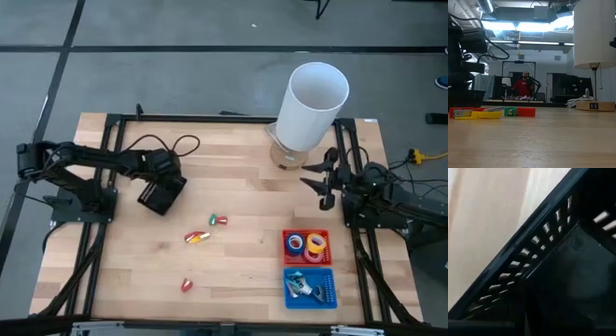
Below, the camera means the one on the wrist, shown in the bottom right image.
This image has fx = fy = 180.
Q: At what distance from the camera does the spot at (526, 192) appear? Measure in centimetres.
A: 11.5 centimetres or so.
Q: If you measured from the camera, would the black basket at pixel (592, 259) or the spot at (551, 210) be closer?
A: The nearer one is the spot at (551, 210).
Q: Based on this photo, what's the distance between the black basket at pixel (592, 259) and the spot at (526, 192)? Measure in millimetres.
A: Straight line: 60 millimetres.
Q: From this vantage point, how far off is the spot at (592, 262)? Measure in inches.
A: 4.4 inches, roughly.
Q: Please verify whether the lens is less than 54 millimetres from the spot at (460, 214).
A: no
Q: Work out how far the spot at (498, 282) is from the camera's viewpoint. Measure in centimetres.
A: 7.9 centimetres.
